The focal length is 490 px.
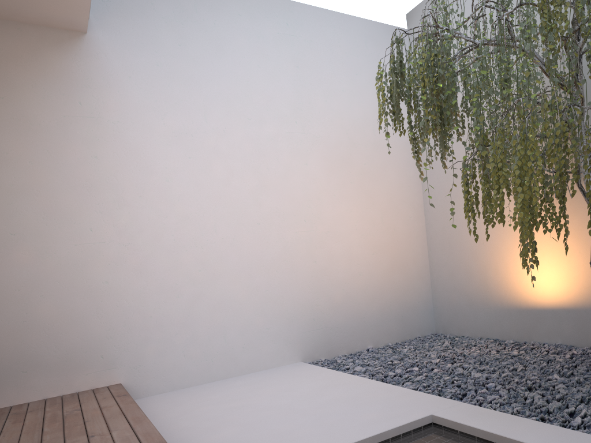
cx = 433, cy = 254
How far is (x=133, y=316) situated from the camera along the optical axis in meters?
3.45

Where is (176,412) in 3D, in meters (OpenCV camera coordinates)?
(-1.55, 0.97, 2.97)

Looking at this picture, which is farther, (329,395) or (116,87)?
(116,87)

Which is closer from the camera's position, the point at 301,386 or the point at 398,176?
the point at 301,386

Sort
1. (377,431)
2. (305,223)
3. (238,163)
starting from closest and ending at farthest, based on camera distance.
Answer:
(377,431), (238,163), (305,223)

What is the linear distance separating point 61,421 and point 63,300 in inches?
42.0

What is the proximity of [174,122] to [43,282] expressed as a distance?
1412mm

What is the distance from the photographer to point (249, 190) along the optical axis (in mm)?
4006

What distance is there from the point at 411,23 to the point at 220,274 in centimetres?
317

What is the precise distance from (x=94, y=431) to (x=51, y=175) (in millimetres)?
1937

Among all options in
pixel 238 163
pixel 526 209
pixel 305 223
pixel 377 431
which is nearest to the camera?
pixel 526 209

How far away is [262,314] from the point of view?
401 cm

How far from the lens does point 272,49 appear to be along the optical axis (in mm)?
4202

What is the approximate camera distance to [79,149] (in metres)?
3.32

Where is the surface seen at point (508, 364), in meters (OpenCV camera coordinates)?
(0.54, 0.77, 3.37)

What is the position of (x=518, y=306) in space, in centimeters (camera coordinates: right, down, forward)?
(75, 45, 415)

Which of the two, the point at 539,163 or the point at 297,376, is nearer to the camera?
the point at 539,163

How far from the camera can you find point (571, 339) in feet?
12.3

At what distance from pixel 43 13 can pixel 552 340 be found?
166 inches

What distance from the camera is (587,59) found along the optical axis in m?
1.96

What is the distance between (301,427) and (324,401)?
0.42m

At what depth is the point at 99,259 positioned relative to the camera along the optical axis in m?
3.35

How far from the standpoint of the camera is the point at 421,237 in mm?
5055
